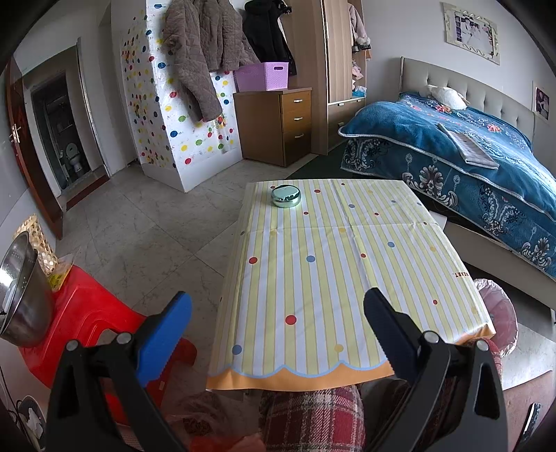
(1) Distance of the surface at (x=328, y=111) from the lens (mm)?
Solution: It's roughly 1460 mm from the lens.
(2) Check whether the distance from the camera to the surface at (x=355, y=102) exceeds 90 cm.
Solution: Yes.
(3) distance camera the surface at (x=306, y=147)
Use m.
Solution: Around 1.660 m.
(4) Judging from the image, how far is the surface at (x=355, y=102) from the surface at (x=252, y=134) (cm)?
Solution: Just about 120.9 cm.
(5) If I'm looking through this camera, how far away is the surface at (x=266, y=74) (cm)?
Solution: The depth is 114.7 cm.
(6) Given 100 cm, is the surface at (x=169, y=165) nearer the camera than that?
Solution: No.
